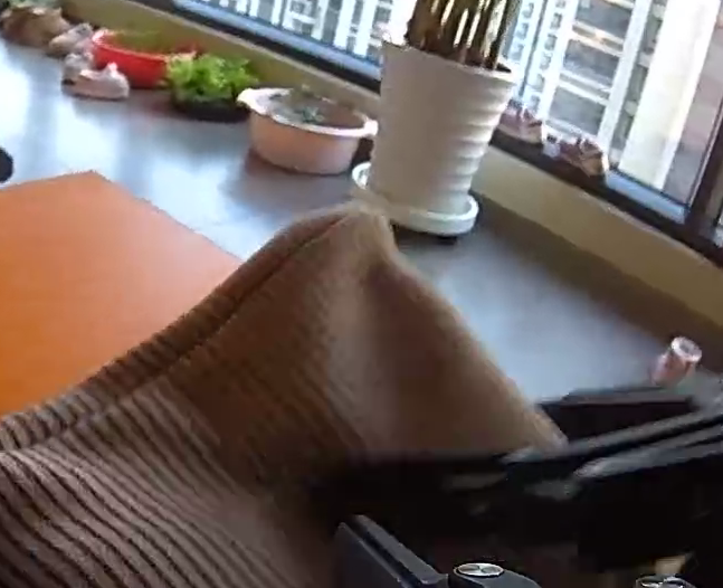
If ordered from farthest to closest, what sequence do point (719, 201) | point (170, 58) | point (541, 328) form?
point (170, 58) → point (719, 201) → point (541, 328)

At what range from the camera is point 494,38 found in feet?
5.916

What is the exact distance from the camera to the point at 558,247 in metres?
2.047

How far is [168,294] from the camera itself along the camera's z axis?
1.275ft

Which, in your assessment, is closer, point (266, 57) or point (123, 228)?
point (123, 228)

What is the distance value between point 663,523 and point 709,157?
1926 millimetres

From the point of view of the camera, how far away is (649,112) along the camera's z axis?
1.968m

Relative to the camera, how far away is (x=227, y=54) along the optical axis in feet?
8.516

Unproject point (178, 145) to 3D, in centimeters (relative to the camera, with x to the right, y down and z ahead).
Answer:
(-47.1, -39.1, 213.6)

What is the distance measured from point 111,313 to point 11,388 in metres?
0.073

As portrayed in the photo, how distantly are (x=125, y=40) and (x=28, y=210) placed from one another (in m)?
2.403

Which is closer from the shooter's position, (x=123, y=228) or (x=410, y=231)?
(x=123, y=228)

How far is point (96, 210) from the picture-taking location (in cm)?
44.9

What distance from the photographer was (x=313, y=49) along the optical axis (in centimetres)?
250.2

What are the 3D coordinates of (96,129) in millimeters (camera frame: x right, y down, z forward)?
(-690, -445, 2118)

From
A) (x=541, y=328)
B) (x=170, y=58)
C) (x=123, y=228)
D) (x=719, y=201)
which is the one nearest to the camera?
(x=123, y=228)

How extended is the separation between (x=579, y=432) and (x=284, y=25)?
101.29 inches

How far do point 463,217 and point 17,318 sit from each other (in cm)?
166.4

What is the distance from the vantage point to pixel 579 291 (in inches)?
73.85

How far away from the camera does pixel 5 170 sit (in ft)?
5.307

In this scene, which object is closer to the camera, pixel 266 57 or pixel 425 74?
pixel 425 74

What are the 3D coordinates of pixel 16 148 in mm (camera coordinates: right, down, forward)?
(-826, -364, 1890)

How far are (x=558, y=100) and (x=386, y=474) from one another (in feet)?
6.782
